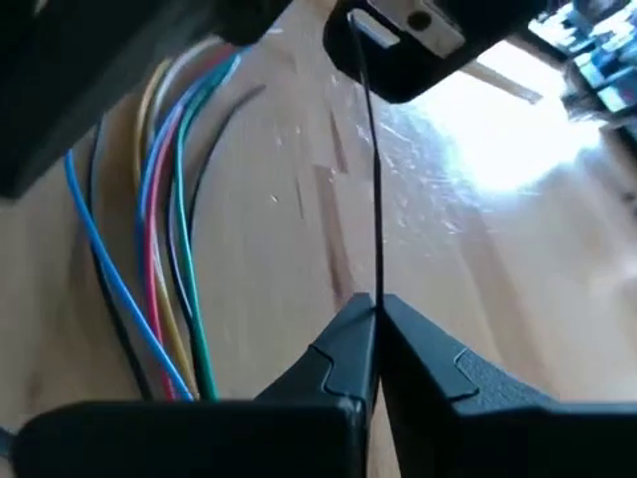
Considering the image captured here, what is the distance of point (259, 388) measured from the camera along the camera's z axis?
0.443 feet

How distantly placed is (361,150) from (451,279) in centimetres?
8.5

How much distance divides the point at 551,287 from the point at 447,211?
0.081 m

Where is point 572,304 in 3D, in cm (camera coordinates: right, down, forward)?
(15.6, 4.0, 25.5)

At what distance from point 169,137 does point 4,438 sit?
0.368ft

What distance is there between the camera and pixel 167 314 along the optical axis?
0.133 metres

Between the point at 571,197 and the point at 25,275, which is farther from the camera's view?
the point at 571,197

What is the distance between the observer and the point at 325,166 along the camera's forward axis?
0.214 m

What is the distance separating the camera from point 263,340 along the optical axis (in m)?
0.145

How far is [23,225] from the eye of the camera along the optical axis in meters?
0.129

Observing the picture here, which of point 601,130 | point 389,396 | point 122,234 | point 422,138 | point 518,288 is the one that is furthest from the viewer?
point 601,130

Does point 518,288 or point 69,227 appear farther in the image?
point 518,288

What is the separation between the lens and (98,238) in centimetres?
13.3

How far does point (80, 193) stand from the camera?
0.459 feet

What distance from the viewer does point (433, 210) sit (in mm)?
239

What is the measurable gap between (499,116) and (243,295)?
0.321 meters

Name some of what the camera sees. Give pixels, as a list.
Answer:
- thin dark ziptie (376, 173)

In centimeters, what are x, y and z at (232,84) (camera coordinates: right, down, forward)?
(-4.2, -7.7, 21.6)
